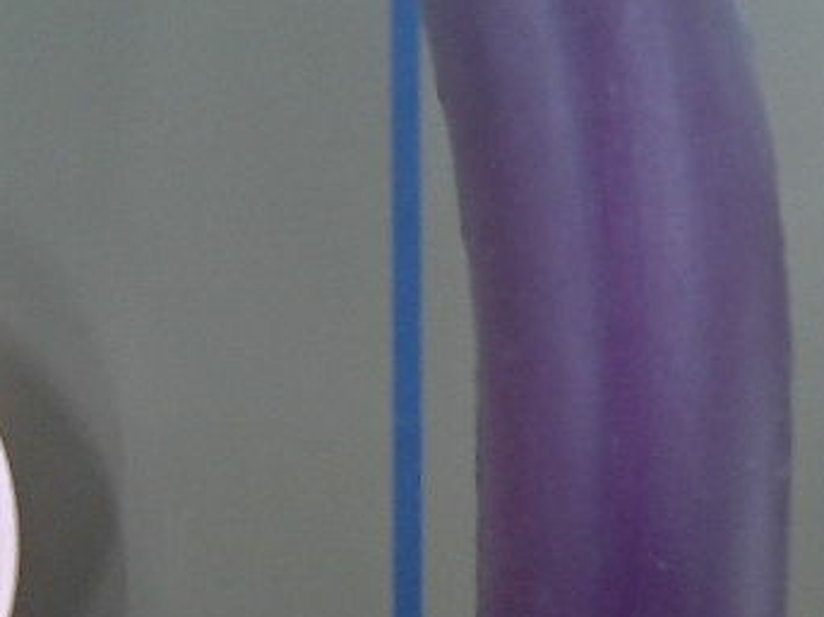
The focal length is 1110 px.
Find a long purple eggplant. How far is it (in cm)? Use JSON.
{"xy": [587, 34], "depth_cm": 7.5}
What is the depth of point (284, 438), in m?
0.375
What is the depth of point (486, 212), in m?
0.082
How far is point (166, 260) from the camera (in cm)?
37.3
